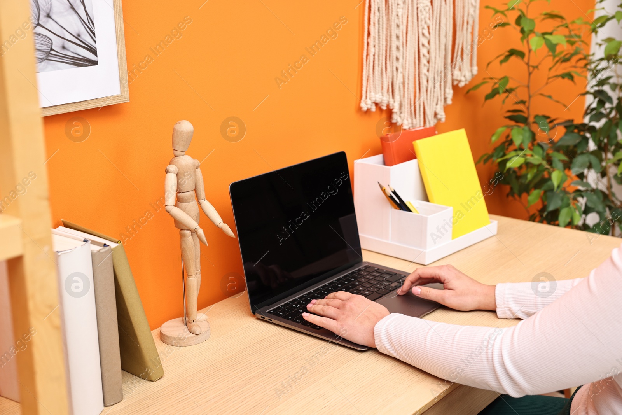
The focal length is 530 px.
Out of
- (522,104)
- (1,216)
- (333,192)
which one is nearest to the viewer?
(1,216)

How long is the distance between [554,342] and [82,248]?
650 mm

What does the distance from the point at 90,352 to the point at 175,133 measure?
0.37 metres

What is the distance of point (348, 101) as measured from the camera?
1443 mm

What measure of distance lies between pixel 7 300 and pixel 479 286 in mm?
835

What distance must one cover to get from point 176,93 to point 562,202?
1.46 m

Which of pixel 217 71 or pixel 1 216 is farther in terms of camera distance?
pixel 217 71

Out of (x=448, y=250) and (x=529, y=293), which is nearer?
(x=529, y=293)

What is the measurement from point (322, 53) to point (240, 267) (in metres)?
0.56

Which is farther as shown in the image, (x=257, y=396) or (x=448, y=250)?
(x=448, y=250)

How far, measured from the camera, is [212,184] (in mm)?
1138

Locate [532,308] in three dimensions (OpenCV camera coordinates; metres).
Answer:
(0.42, 0.19, 1.02)

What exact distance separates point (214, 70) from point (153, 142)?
21cm

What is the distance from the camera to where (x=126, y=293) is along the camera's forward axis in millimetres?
795

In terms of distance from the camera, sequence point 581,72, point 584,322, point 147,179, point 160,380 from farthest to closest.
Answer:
point 581,72
point 147,179
point 160,380
point 584,322

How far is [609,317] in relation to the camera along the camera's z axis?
2.21 feet

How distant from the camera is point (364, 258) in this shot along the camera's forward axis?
1365mm

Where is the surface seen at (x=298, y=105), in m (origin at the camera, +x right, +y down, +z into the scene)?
(-0.03, -0.25, 1.29)

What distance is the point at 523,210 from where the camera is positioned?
92.6 inches

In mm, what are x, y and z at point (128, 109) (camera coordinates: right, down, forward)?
(-327, -177, 958)

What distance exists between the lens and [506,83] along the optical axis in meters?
1.82

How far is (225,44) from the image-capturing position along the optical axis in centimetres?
110

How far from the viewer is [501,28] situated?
1.95m
